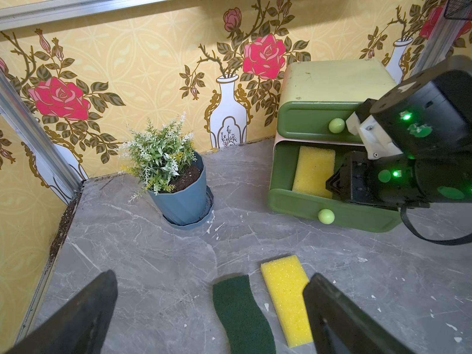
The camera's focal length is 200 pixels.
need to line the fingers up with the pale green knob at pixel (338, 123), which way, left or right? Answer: Right!
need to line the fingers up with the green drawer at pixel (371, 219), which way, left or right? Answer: Right!
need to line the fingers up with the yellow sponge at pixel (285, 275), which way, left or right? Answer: Right!
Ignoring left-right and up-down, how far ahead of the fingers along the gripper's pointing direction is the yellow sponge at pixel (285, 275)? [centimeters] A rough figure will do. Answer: 17 cm.
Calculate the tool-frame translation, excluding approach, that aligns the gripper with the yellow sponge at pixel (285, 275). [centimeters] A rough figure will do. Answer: Move the gripper 14 cm right and 22 cm down.
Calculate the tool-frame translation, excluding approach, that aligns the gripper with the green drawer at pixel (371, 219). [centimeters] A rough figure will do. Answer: To line the gripper up with the green drawer at pixel (371, 219) in its own frame, it should move 22 cm right and 8 cm down.
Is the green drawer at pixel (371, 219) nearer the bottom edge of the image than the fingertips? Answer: No.
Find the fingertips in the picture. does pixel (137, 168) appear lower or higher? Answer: Pixel (137, 168) is higher in the picture.
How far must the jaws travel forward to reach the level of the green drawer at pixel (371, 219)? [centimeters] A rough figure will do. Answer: 14 cm from the fingertips.
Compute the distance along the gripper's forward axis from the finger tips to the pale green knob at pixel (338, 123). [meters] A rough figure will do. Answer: That'd be 0.21 m.
